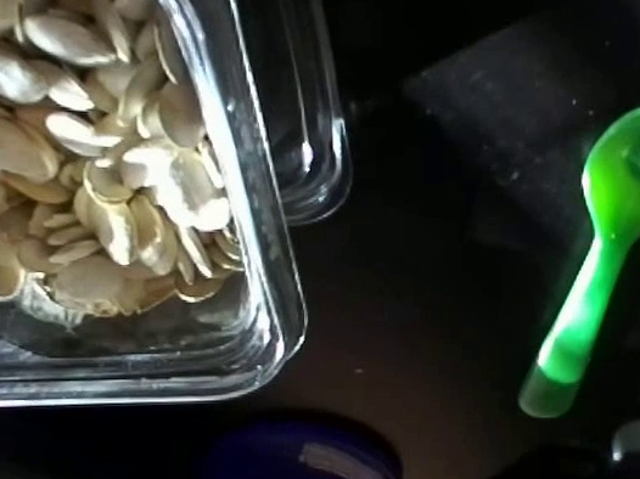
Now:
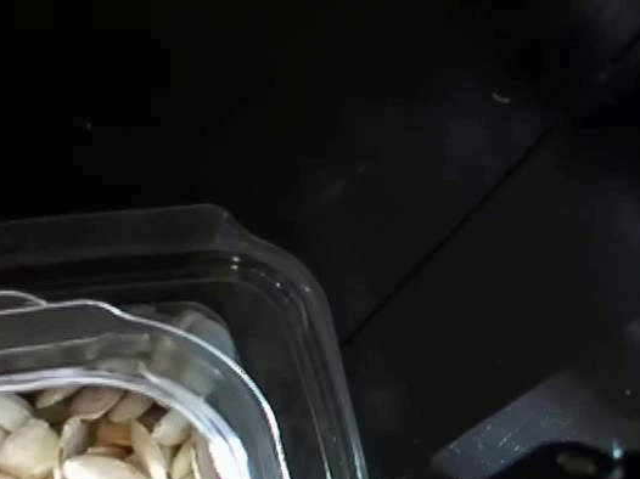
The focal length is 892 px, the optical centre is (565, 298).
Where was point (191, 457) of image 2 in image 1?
[155, 36]
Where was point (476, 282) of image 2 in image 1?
out of view
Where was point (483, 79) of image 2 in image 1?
out of view
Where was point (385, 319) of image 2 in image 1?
out of view
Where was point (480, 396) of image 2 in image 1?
[456, 25]
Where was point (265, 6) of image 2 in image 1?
out of view
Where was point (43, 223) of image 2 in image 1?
out of view
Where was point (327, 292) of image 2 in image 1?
out of view
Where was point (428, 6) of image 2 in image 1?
out of view
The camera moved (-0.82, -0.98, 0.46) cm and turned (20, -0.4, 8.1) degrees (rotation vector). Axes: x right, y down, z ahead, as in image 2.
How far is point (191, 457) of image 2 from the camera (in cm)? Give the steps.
Match in image 1: (155, 36)
Lens distortion: small
Corrected for the turn = (155, 36) rotated by (-20, 0.4, -8.1) degrees = (164, 411)
Shift in y = 411 − 457 = -46 px
Pixels from centre = 411 − 298 = 113 px
Depth = (focal length × move down − pixels from centre × move ahead) ÷ shift = (892 × (-0.98) − 113 × 0.46) ÷ (-46) = (-874.16 − 51.98) ÷ (-46) = -926.14 ÷ (-46) = 20.1 cm
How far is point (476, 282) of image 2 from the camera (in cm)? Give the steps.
Match in image 1: out of view, so can't triangulate
Depth ≈ 23.7 cm
